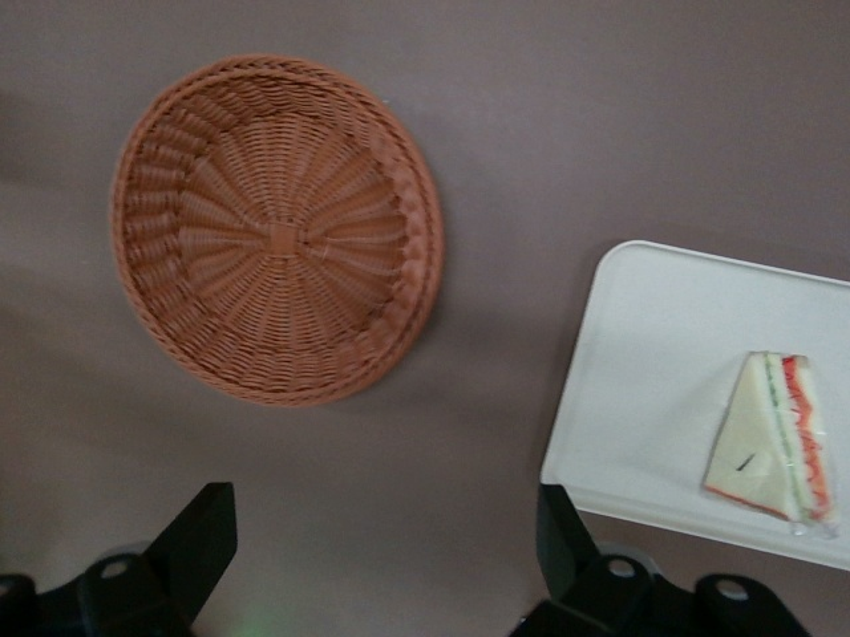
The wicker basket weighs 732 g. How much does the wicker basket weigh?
The wicker basket weighs 732 g.
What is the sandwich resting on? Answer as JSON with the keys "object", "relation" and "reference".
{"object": "sandwich", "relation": "on", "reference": "white tray"}
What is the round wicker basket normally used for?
Holding or serving food or small items
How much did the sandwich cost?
I can't tell the sandwich's price from the photo.
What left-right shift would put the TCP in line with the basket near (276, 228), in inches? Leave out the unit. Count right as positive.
-4.9
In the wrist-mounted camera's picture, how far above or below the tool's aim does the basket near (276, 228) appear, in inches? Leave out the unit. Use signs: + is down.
-3.5
